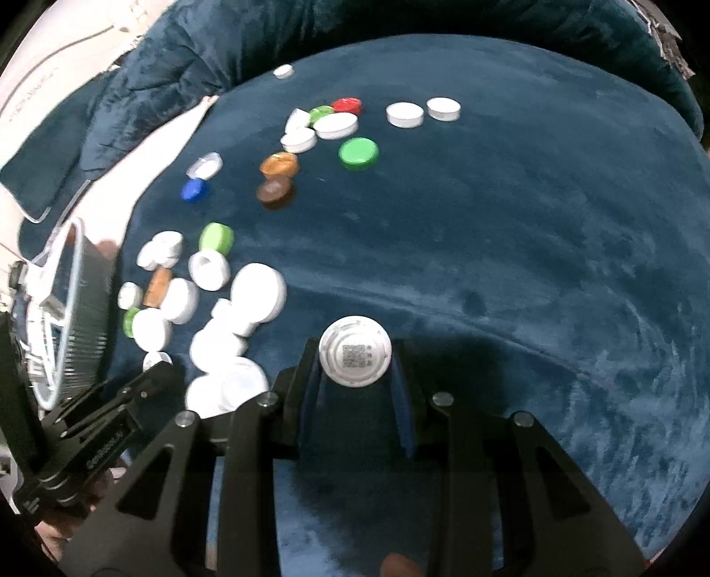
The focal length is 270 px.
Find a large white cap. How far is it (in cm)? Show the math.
Pixel: (353, 347)
Opposite edges: (355, 316), (355, 387)
Size in pixels = 387 − 316 = 71 px
Physical size ≈ 3.3 cm
Distance = focal length × physical size / size in pixels = 270 × 3.3 / 71 = 12.5 cm
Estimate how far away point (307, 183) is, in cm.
20.8
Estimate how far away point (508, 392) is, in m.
0.122
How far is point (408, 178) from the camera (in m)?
0.185
